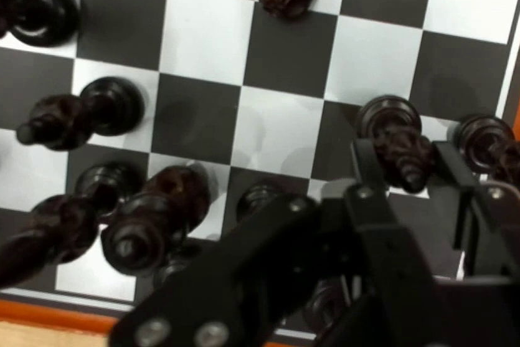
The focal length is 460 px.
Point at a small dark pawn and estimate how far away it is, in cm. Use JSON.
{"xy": [104, 112], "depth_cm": 20.3}
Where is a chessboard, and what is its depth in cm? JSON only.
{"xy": [256, 83], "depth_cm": 21.7}
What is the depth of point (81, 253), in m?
0.178
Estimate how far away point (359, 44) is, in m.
0.213
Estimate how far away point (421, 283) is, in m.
0.085
